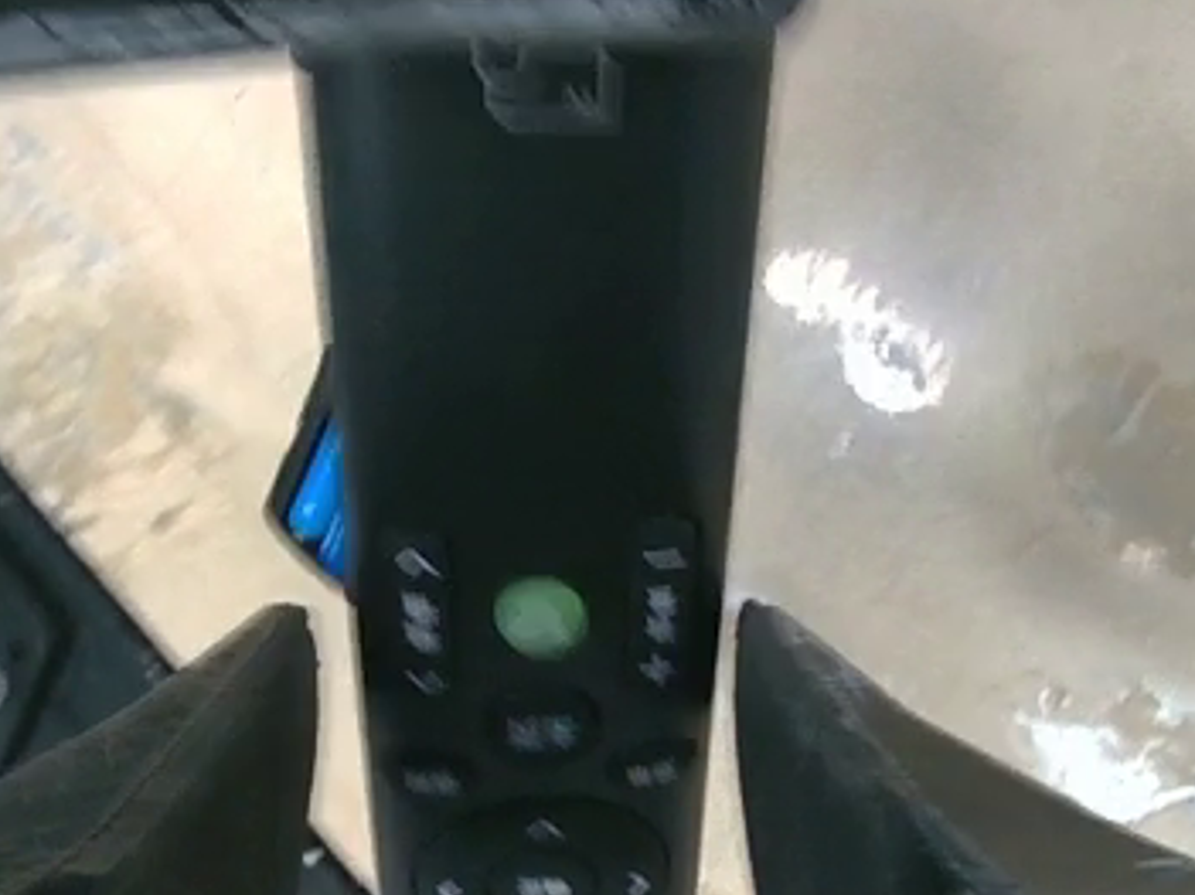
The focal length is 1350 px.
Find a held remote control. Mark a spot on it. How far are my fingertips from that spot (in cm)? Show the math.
Where the fingertips would meet: pixel (521, 634), depth ≈ 14.9 cm
Held remote control: pixel (526, 386), depth ≈ 12.6 cm
Forward = object depth - fingertip depth = 12.6 - 14.9 = -2.3 cm
Right of the fingertips ≈ 0.1 cm
Down from the fingertips ≈ -2.6 cm
Total distance = √(forward² + right² + down²) = √((-2.3)² + 0.1² + (-2.6)²) = 3.5 cm
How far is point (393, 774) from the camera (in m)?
0.144
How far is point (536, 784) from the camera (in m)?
0.143
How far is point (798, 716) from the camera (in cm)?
11.3
